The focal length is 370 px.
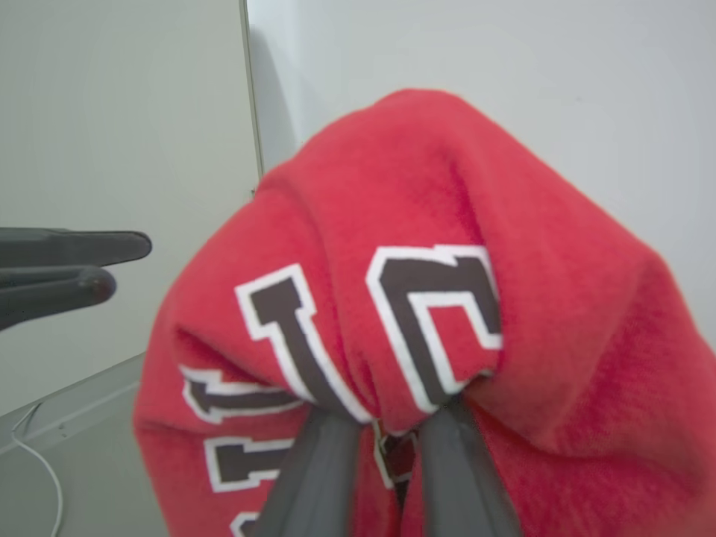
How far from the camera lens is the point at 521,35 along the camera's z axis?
55.9cm

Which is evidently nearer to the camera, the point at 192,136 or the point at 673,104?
the point at 673,104

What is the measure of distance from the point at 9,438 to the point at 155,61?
0.604 metres

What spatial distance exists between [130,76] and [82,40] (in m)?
0.068

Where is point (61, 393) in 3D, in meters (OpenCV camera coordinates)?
(-0.458, 0.193, 0.582)

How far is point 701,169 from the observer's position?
1.426ft

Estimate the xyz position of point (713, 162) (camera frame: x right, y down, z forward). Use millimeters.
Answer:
(460, -142, 423)

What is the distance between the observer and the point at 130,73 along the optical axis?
0.557 metres

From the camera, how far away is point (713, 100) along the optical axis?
40.8 centimetres

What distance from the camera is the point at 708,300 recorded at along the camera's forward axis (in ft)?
1.522

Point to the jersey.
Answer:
(443, 186)

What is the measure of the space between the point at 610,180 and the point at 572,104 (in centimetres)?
12.9

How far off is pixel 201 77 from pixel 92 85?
0.699 ft

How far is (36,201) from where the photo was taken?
507 millimetres

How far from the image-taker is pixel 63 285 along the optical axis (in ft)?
0.321

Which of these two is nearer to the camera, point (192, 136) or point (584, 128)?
point (584, 128)

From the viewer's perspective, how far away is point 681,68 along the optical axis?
1.393 feet
